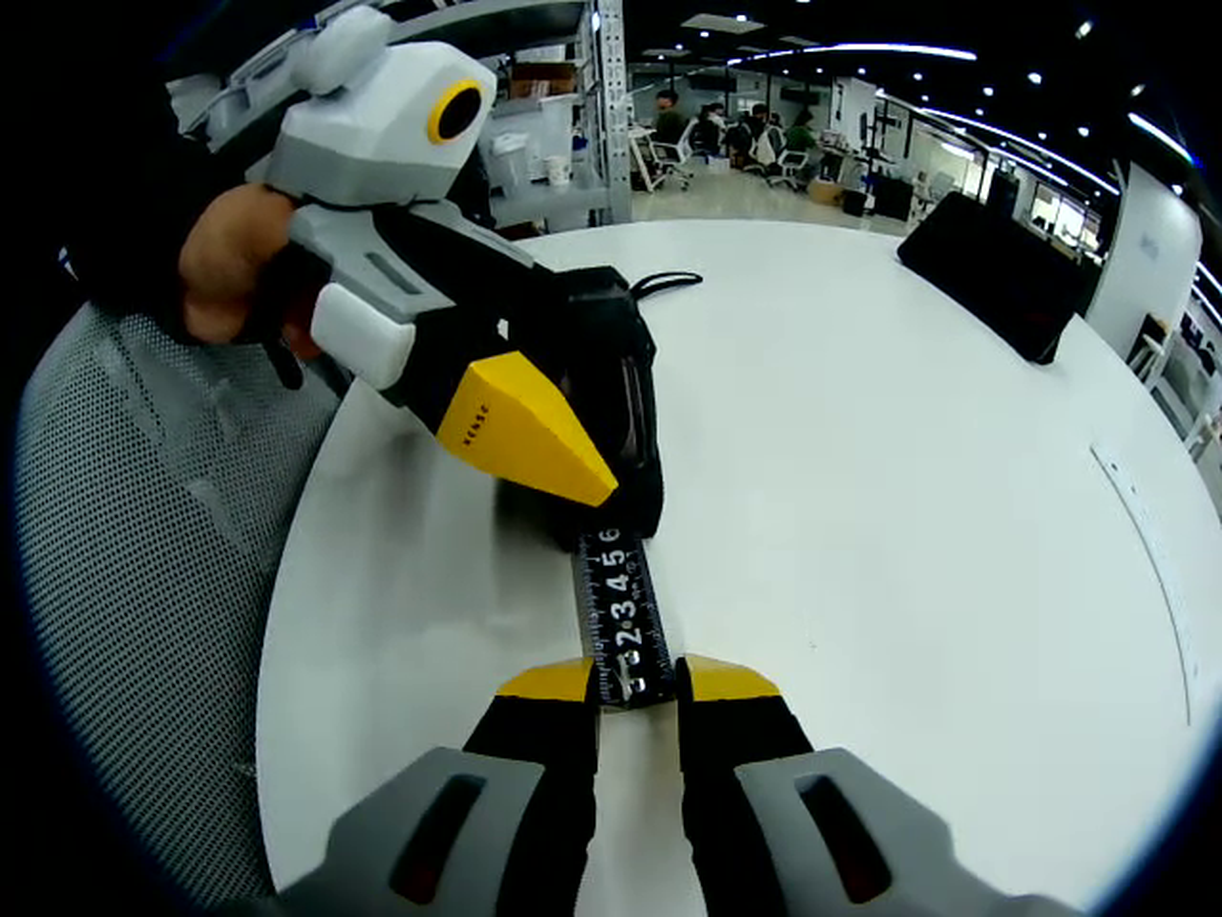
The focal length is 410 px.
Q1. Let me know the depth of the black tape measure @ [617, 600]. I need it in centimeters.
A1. About 12.5 centimeters

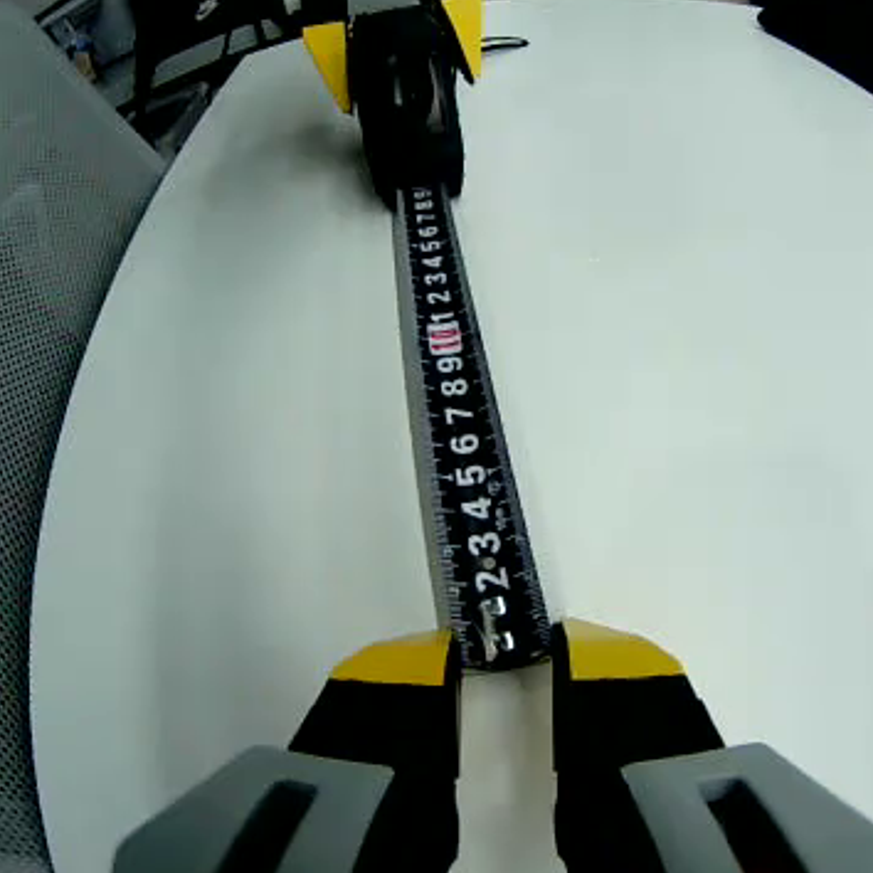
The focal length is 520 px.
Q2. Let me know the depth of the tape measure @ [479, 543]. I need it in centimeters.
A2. About 13.0 centimeters

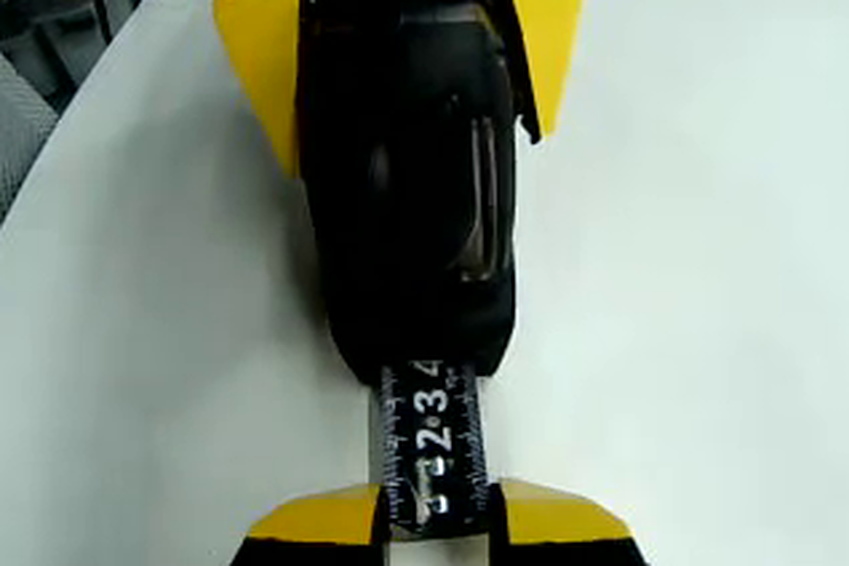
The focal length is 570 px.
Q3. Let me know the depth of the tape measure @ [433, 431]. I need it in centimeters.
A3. About 12.3 centimeters

